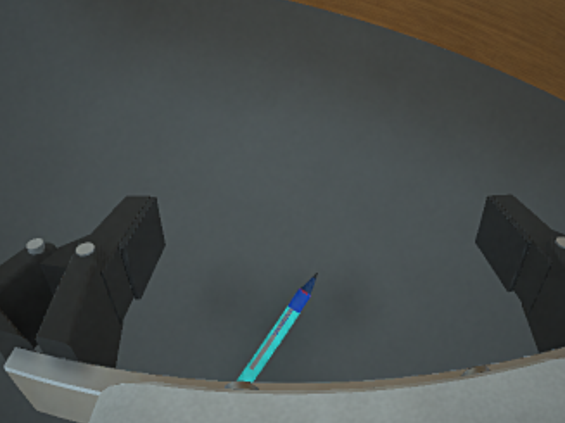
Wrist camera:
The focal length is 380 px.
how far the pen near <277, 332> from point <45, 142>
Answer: 20.8 cm
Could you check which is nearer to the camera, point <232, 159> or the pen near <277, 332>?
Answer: the pen near <277, 332>
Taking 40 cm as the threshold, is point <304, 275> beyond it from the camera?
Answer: no
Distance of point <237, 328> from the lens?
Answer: 21.3 cm
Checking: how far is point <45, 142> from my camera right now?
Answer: 23.7 cm
